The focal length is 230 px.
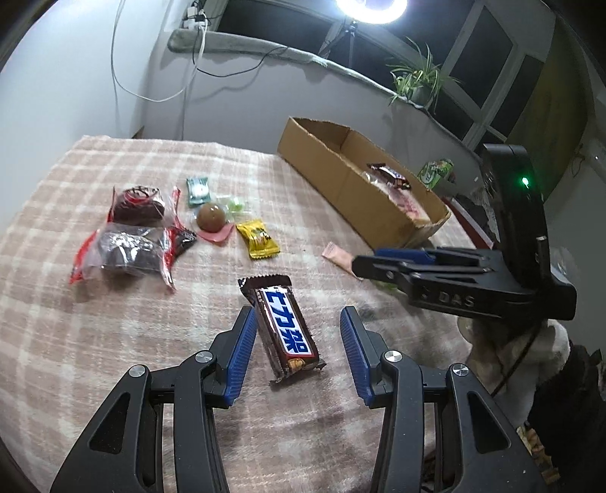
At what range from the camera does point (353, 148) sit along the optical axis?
0.422m

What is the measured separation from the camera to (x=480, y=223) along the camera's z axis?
91.6 cm

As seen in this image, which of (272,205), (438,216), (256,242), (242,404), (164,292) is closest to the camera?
(242,404)

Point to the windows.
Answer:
(473, 64)

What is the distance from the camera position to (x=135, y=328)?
120mm

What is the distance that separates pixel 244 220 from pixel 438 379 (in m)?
0.207

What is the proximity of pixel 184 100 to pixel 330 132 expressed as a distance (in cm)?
48.6

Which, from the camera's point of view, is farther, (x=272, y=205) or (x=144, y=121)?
(x=144, y=121)

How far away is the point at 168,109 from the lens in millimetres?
534

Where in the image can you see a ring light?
(371, 5)

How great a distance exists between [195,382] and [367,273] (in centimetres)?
14.9

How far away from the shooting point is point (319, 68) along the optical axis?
543mm

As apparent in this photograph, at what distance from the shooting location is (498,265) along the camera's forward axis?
12.4 cm

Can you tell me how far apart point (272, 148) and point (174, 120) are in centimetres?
34.7

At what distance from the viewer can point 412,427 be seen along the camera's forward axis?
1.65 inches

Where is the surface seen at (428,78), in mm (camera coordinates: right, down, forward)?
(457, -613, 552)

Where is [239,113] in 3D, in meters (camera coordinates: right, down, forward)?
(-0.184, -0.428, 0.614)

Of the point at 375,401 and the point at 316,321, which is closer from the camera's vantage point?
the point at 375,401

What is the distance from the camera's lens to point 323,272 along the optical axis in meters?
0.218
